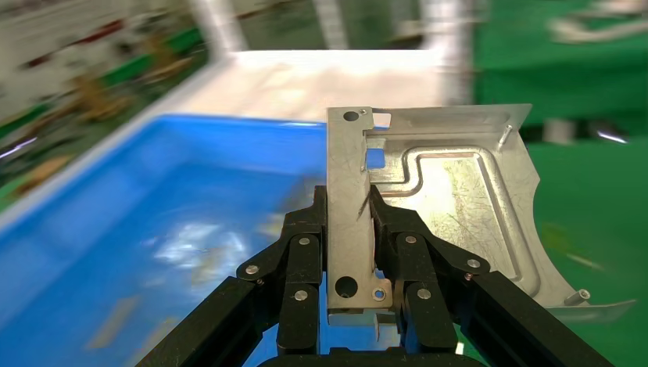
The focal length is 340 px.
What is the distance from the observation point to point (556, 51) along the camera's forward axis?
1.08 meters

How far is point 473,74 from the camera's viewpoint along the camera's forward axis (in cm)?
114.9

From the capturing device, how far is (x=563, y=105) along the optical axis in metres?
1.11

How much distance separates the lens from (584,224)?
1.811 ft

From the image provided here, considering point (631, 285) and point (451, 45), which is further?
point (451, 45)

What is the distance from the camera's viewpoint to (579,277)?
1.601 ft

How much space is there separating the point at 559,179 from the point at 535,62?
60.8cm

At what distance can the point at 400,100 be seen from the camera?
520mm

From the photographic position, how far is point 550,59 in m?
1.05

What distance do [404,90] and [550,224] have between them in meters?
0.34

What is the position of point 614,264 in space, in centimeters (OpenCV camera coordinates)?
(42.3, 11.8, 48.8)

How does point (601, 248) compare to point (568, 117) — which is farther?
point (568, 117)

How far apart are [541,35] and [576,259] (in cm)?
99.1

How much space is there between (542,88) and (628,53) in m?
0.22

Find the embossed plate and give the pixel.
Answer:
(460, 202)

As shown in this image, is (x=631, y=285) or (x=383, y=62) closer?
(x=631, y=285)

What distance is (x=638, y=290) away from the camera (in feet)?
1.49

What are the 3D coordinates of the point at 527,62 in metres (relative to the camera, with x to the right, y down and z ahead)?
(0.643, -0.381, 1.075)
